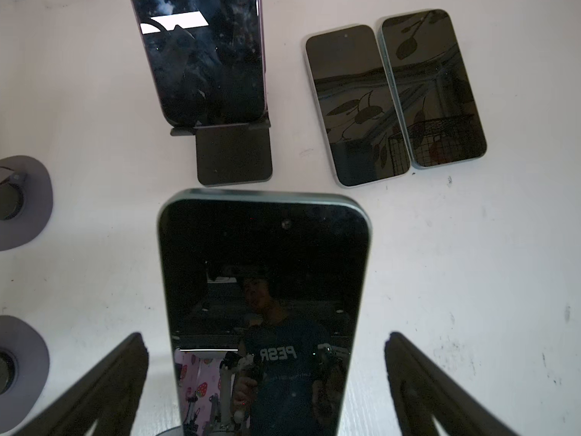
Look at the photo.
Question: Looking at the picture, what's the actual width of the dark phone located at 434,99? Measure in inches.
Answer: 2.9 in

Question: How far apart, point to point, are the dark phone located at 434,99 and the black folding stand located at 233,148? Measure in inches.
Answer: 7.8 in

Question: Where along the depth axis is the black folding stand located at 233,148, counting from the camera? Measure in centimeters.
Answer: 24.3 cm

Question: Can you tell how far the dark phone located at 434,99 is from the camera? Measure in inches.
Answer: 9.7 in

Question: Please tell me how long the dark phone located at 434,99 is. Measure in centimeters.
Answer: 14.7 cm

